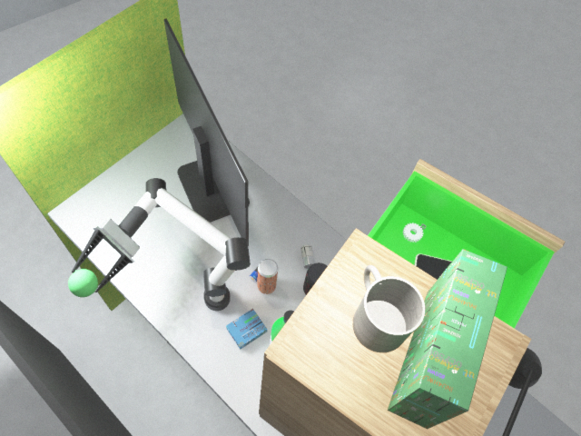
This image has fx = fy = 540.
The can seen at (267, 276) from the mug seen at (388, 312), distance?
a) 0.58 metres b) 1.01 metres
a
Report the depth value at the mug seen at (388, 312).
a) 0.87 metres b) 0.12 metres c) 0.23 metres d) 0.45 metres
a
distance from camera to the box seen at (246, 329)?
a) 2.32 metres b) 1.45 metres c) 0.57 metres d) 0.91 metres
b
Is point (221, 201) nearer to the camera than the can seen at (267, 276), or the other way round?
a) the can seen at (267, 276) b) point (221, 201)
a
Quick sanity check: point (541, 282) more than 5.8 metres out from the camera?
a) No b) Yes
a
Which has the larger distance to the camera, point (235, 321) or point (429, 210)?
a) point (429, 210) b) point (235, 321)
b
